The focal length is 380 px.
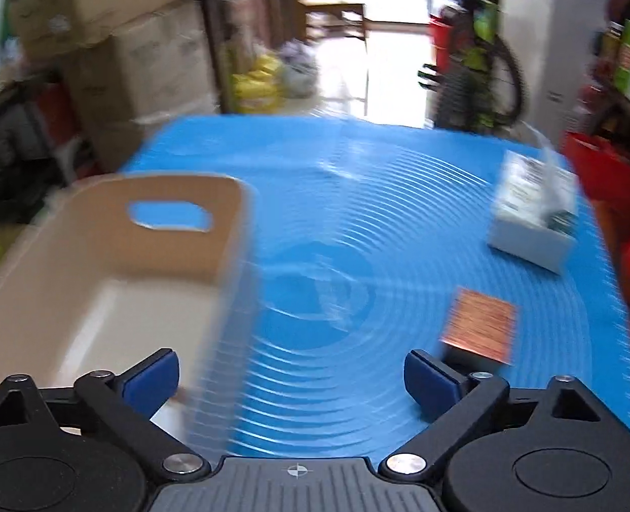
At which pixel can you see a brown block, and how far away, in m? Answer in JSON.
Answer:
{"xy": [482, 322], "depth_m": 0.276}

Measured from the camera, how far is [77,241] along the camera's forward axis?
0.33 meters

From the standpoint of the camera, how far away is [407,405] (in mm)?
273

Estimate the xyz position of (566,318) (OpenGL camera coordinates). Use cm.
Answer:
(24.7, -5.9, -30.9)

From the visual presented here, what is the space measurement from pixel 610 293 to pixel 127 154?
3.799ft

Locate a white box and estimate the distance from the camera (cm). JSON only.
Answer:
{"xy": [535, 215], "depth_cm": 33.2}

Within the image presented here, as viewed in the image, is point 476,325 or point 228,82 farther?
point 228,82

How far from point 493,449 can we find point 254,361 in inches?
10.71

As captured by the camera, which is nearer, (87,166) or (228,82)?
(87,166)

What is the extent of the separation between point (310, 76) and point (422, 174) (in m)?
1.39

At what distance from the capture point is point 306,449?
255mm

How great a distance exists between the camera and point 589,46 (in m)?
0.90

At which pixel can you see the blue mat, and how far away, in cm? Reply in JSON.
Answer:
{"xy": [350, 235], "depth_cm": 40.5}

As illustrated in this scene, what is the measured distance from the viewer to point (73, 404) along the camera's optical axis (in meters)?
0.07

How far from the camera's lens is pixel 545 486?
44 mm

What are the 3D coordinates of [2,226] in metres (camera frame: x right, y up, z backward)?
(-0.941, 0.100, -0.858)

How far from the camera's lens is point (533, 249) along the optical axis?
0.34 m

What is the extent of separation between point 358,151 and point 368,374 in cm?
33.1

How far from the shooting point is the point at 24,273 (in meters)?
0.26

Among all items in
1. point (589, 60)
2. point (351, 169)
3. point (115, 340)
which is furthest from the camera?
point (589, 60)
